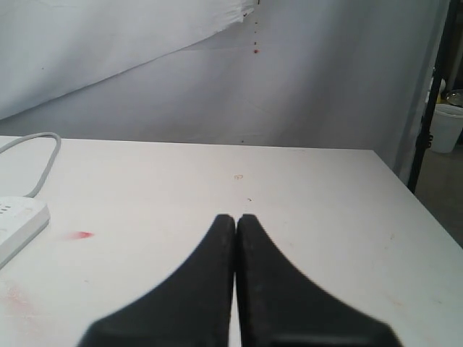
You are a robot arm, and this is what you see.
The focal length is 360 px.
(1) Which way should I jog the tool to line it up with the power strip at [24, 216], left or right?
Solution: left
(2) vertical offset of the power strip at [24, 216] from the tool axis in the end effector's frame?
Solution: down 13.7 centimetres
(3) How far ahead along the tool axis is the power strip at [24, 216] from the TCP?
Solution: 27.3 centimetres
